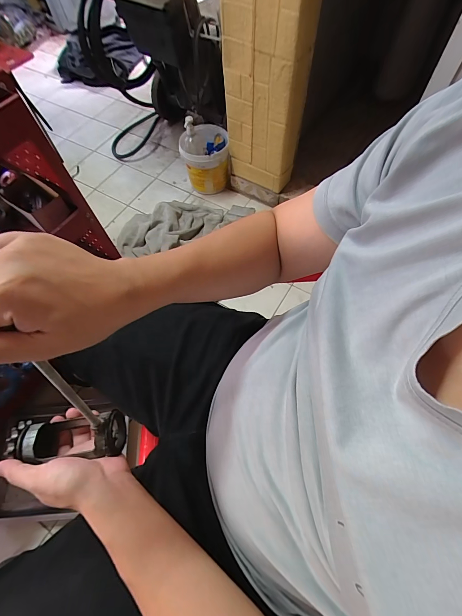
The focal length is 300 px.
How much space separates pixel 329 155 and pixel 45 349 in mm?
1674

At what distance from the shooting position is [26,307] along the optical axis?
17.6cm

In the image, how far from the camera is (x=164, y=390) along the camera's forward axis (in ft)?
1.333

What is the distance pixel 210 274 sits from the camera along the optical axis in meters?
0.292

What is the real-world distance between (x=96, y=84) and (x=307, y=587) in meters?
1.892

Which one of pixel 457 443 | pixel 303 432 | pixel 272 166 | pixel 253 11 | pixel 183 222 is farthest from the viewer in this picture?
pixel 183 222

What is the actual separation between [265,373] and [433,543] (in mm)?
180

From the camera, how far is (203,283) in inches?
11.43

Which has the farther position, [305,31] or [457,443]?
[305,31]

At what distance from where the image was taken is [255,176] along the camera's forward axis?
1.150 metres

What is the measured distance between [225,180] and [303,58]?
1.758ft

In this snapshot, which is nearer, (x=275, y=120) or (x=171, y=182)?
(x=275, y=120)

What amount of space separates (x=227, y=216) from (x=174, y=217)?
207 mm

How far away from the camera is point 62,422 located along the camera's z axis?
352 mm

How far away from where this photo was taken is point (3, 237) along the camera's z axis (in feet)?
0.691

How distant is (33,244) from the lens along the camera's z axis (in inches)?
7.77

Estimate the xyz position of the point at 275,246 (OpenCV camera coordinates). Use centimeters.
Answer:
(5.0, -7.0, 33.8)

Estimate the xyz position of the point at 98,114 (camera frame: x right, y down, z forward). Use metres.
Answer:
(-0.614, -0.899, 1.390)

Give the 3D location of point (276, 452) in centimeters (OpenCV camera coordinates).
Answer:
(3.9, 12.3, 25.5)

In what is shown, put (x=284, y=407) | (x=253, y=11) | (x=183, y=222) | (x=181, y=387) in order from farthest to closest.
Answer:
(x=183, y=222)
(x=253, y=11)
(x=181, y=387)
(x=284, y=407)

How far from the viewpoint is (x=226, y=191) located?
126.9cm

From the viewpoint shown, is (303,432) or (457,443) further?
(303,432)

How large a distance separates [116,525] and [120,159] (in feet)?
4.611
